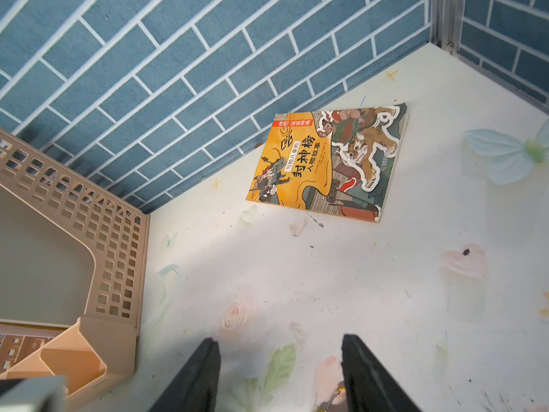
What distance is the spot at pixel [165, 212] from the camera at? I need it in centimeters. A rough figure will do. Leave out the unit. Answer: 55
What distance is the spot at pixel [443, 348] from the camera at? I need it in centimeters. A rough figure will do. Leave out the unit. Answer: 21
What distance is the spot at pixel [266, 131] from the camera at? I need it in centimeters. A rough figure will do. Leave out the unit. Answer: 51
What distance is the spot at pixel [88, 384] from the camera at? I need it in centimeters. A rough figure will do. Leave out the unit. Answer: 33
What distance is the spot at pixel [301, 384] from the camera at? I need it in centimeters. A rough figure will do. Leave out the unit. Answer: 25
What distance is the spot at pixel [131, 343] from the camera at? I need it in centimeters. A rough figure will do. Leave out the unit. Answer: 37
